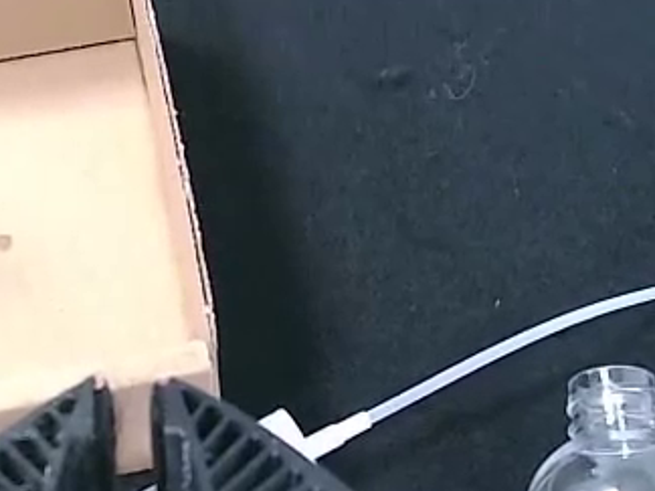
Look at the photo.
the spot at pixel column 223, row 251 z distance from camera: 25.5 centimeters
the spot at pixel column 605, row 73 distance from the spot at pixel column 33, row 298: 18.0 centimeters
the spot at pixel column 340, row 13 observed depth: 30.4 centimeters
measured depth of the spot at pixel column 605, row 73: 29.0 centimeters
